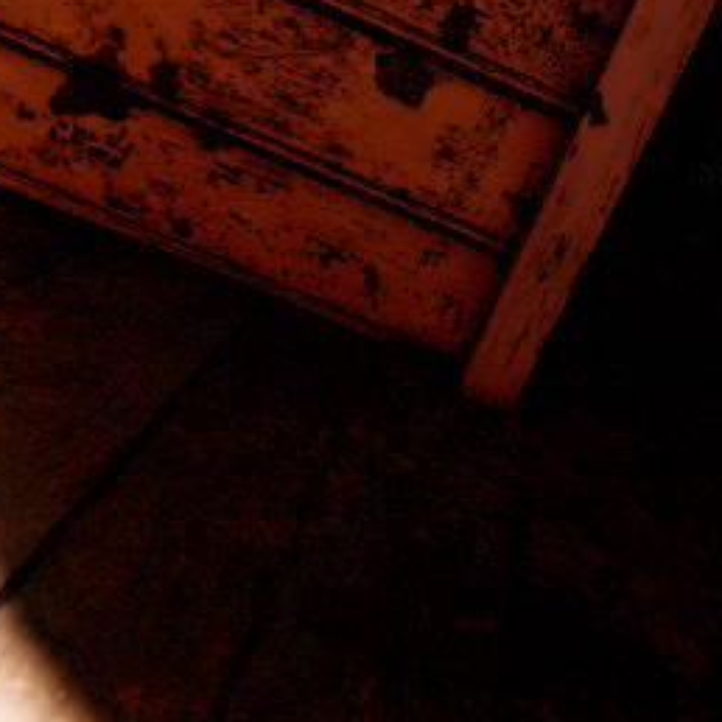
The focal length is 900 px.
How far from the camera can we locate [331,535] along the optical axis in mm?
930

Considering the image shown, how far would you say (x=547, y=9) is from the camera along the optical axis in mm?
1267

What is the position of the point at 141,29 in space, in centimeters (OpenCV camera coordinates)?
(-31, -46, 138)

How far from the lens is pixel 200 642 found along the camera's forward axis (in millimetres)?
747

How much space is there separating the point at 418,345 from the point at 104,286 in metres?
0.49

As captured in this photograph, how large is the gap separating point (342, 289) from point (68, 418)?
1.92 feet

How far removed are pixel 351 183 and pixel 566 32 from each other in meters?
0.36

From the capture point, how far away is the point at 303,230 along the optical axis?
1.44 m

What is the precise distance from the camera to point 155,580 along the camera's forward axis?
795 millimetres

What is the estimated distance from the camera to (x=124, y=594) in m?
0.77

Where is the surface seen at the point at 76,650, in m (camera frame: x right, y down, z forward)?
(-0.22, 0.23, 0.69)

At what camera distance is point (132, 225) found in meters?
1.48

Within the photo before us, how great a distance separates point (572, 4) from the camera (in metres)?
1.26

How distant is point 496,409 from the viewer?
4.42ft

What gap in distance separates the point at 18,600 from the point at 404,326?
849mm

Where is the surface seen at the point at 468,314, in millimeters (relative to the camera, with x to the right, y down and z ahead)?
(174, -65, 1436)
